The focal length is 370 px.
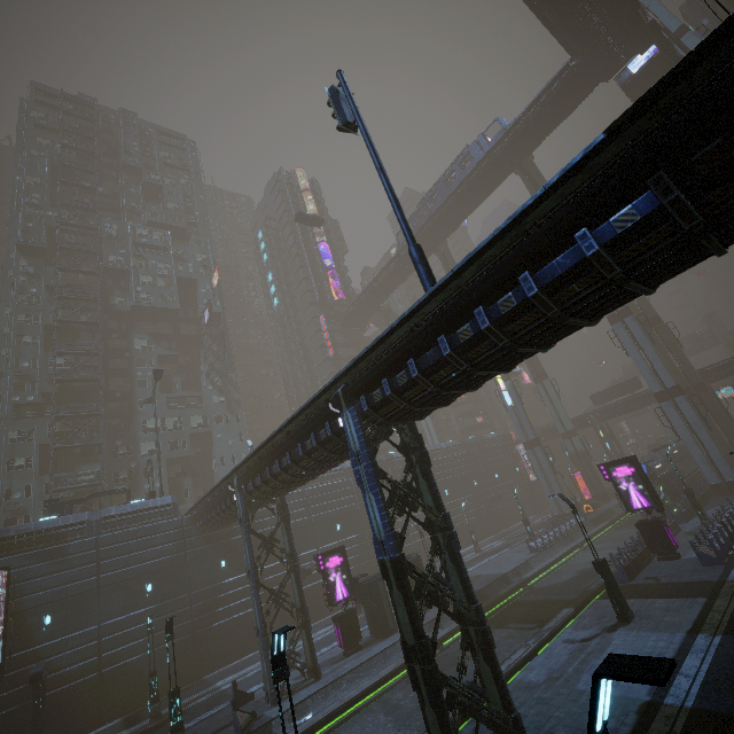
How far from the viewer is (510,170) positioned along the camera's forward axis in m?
46.5

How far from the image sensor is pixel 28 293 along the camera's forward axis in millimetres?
46406

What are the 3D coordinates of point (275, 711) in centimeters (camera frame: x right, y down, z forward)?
(-457, 1727, 1839)

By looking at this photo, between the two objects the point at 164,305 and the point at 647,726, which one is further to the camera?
the point at 164,305

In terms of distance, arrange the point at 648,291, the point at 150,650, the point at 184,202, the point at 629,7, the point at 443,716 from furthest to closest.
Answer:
the point at 184,202, the point at 629,7, the point at 150,650, the point at 443,716, the point at 648,291

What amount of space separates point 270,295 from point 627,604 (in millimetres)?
74468

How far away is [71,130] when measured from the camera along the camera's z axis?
5828cm

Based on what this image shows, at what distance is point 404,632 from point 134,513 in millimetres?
28721

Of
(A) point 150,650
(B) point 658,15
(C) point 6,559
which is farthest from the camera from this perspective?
(B) point 658,15

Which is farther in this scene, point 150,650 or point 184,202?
point 184,202

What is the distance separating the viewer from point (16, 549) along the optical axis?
1026 inches

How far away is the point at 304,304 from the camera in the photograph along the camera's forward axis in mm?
71375

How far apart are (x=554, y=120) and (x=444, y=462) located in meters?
44.4

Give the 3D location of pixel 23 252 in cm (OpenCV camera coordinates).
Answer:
(-4519, -1501, 4828)

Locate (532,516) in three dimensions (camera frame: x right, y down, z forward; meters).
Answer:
(26.08, 23.55, 57.75)

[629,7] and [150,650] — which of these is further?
[629,7]

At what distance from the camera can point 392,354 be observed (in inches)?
448

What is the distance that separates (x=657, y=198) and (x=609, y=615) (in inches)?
764

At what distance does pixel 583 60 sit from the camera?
36.2m

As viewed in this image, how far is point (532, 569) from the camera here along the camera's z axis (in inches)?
1242

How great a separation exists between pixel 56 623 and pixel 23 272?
43.2 meters

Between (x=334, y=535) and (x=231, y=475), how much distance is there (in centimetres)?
2027

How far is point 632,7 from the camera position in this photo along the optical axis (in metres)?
32.4
